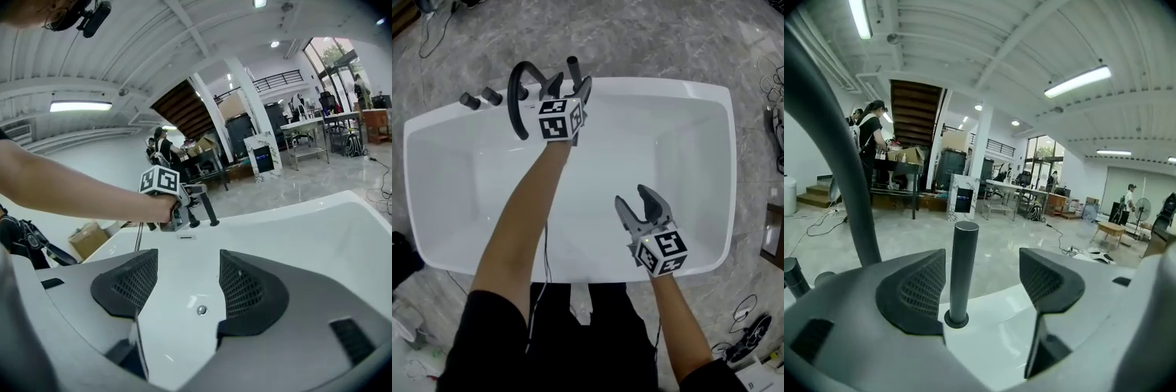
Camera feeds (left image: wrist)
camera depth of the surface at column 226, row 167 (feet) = 8.9
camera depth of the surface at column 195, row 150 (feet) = 8.4
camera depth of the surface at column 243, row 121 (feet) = 7.2
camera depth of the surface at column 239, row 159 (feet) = 8.4
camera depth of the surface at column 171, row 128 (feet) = 15.0
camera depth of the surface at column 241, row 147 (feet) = 8.0
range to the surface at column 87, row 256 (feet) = 4.2
